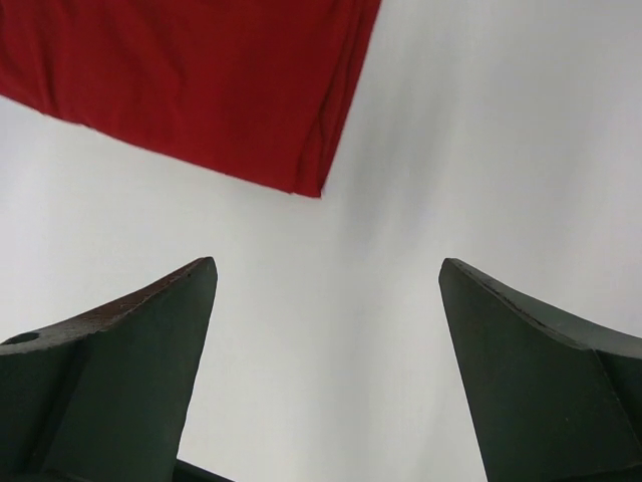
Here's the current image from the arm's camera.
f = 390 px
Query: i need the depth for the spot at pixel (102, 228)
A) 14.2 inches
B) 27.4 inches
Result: A
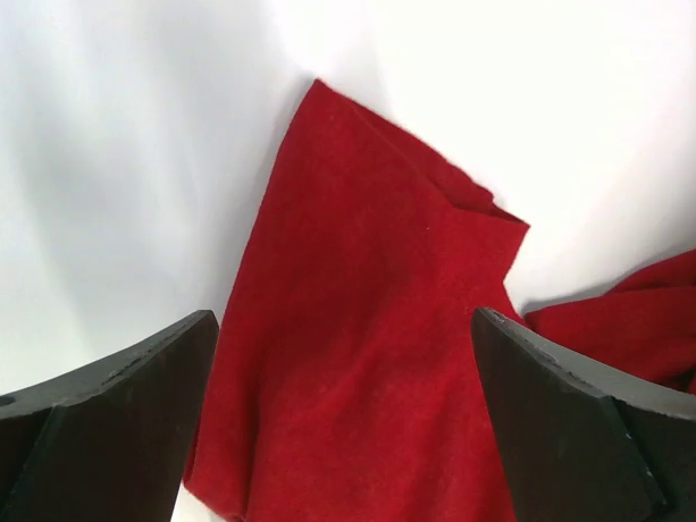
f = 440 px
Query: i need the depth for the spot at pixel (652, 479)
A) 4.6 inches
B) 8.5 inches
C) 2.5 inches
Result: C
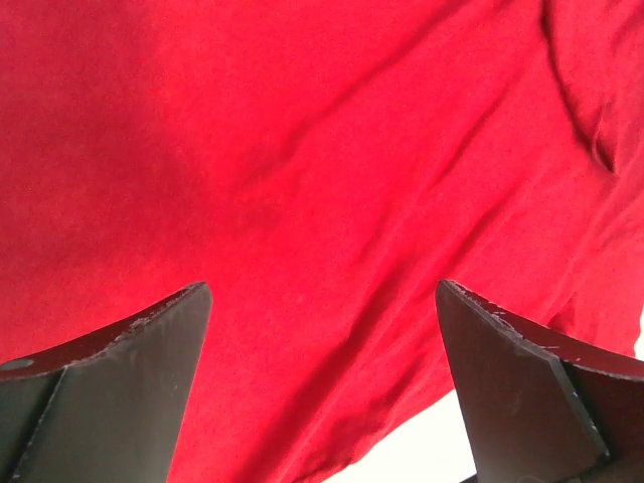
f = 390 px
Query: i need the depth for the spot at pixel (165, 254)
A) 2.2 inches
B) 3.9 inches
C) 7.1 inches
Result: C
